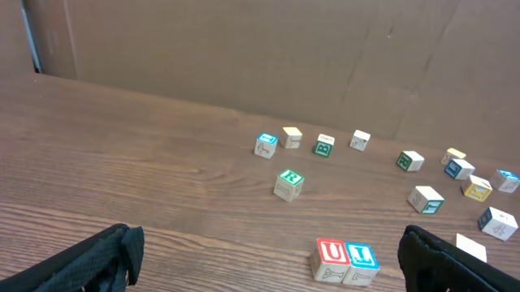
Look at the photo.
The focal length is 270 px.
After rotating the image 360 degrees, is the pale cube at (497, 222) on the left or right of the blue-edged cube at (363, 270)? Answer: Right.
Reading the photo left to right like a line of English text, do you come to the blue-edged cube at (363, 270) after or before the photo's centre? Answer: After.
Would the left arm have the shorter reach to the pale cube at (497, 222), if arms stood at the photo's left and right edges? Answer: No.
